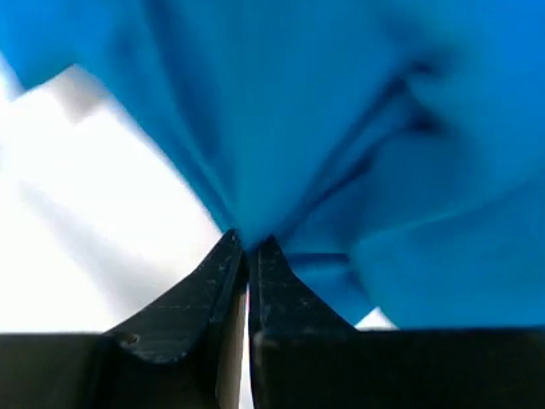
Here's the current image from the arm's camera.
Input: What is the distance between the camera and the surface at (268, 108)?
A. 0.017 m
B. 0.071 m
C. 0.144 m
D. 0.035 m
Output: C
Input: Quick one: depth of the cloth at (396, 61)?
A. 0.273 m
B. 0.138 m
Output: B
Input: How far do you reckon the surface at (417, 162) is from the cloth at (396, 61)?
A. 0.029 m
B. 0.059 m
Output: A
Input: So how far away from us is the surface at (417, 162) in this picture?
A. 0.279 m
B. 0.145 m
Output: B
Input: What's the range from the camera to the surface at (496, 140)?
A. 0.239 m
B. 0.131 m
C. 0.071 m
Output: B
